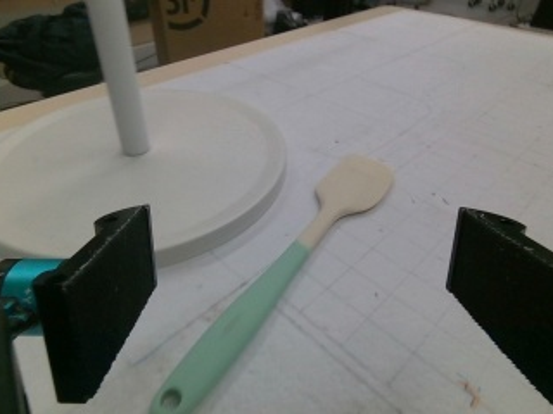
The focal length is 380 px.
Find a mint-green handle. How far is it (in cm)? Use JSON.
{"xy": [201, 368], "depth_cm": 14.9}
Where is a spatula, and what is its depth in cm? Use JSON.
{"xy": [355, 185], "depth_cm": 25.3}
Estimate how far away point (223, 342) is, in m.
0.157
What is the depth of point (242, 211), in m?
0.216
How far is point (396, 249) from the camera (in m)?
0.209
